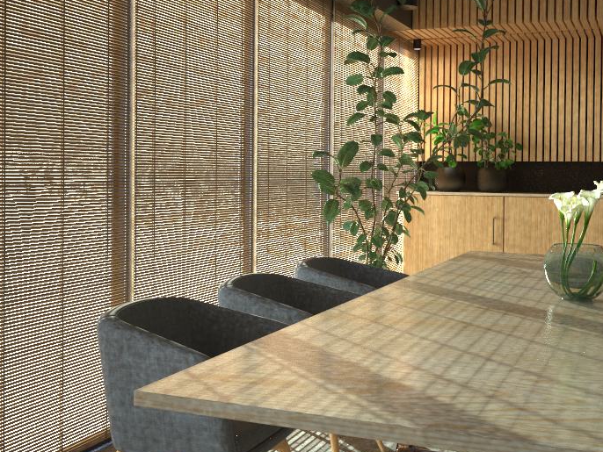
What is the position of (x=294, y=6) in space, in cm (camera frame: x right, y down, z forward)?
(-6, -178, 625)

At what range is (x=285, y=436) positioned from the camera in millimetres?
3188

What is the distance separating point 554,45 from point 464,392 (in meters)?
7.76

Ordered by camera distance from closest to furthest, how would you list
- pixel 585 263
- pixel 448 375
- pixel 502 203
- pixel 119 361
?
pixel 448 375 < pixel 119 361 < pixel 585 263 < pixel 502 203

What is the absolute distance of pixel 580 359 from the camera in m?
2.32

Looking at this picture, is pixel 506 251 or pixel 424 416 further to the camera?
pixel 506 251

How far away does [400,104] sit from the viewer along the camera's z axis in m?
8.92

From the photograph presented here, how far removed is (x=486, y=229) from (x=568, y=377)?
266 inches

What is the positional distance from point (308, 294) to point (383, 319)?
1.32m

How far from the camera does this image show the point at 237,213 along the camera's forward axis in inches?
217

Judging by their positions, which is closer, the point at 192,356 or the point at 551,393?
the point at 551,393

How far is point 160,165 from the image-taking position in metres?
4.65

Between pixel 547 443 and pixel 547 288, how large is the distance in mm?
2266

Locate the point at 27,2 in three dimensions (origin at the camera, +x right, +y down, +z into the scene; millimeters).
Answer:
(-1269, -1040, 3630)

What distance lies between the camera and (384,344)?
2523 millimetres

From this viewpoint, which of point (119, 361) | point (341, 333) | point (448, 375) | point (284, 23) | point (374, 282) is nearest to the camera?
point (448, 375)

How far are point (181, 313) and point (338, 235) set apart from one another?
3950 millimetres

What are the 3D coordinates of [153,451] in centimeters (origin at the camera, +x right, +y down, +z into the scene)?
(-54, 83, 294)

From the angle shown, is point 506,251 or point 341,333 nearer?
point 341,333

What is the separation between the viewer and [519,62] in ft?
29.6

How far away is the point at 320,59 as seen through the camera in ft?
22.2

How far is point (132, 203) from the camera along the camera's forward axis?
4.46 m

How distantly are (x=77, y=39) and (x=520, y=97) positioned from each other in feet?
20.8
